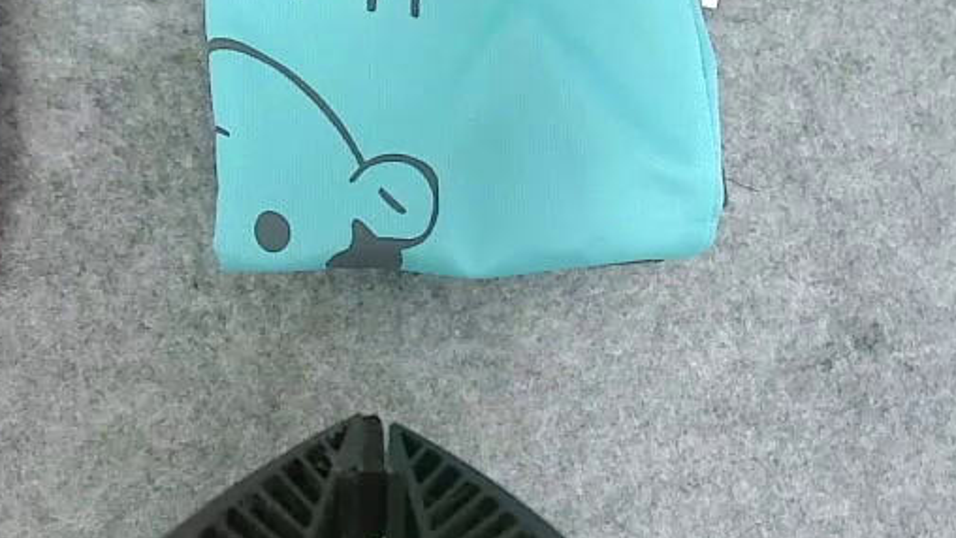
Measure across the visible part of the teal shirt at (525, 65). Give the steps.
Actual span ≈ 14.2 cm
Edge pixels: (207, 65), (716, 65)
Span in pixels = 716 - 207 = 509 px
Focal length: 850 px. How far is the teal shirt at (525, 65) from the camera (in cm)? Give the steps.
Depth = focal length * actual span / span in pixels = 850 * 14.2 / 509 = 23.7 cm
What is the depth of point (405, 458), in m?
0.128
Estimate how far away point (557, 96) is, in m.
0.243
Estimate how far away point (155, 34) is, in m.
0.263
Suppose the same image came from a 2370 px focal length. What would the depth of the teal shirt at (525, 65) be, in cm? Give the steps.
Depth = focal length * actual span / span in pixels = 2370 * 14.2 / 509 = 66.1 cm
